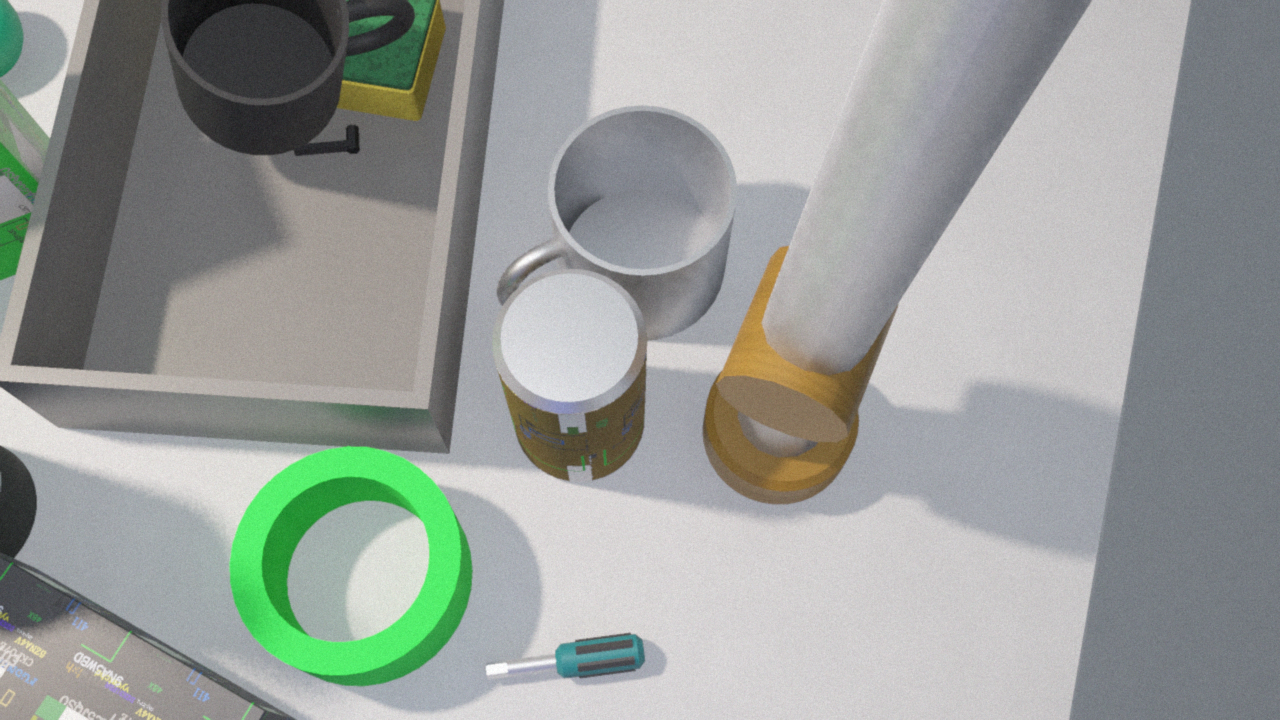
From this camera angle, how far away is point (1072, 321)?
2.262 ft

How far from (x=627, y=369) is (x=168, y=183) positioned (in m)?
0.31

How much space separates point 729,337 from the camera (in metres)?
0.69

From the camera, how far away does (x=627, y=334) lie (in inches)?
21.84

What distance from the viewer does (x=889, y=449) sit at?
26.19 inches

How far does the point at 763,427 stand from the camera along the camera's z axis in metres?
0.60

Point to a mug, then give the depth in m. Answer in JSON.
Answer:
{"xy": [269, 64], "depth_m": 0.677}

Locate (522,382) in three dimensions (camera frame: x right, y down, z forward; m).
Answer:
(-0.049, 0.009, 0.547)

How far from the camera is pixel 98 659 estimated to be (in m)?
0.57

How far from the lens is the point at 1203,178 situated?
1518 mm

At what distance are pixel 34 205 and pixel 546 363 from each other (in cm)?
27.1

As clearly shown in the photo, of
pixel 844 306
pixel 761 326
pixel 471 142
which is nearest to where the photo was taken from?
pixel 844 306

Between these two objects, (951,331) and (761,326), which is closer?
(761,326)

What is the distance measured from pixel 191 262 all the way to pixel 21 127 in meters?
0.10

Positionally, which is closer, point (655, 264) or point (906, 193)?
point (906, 193)

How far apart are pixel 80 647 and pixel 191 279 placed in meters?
0.21

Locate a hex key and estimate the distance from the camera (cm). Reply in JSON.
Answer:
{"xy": [333, 146], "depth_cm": 71.1}

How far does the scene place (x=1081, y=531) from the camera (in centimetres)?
65.1

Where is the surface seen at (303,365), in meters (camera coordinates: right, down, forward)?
(-0.173, 0.003, 0.675)
